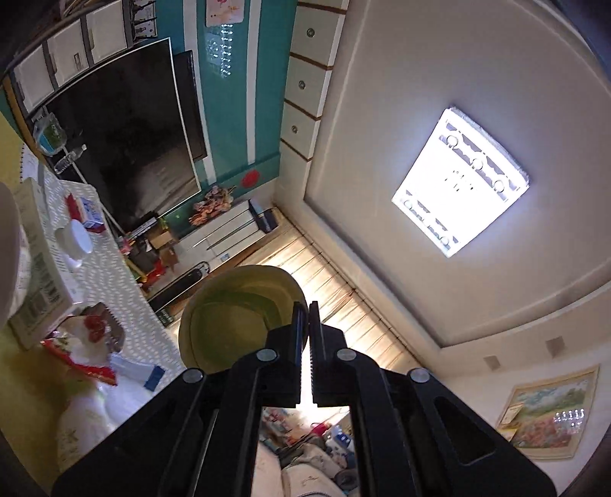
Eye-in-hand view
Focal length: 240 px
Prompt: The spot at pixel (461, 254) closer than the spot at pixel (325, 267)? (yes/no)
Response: yes

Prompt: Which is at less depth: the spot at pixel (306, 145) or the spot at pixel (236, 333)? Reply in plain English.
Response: The spot at pixel (236, 333) is nearer the lens.

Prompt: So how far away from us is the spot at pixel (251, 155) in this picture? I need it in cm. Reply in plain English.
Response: Roughly 250 centimeters.

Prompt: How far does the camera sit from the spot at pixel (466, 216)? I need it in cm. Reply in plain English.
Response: The depth is 137 centimeters.

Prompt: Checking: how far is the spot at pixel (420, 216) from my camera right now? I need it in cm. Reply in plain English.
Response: It's 173 centimeters away.

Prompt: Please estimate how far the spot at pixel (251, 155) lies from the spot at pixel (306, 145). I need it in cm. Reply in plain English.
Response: roughly 64 centimeters

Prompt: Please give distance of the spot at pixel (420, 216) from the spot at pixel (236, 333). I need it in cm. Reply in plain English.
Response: Approximately 191 centimeters.

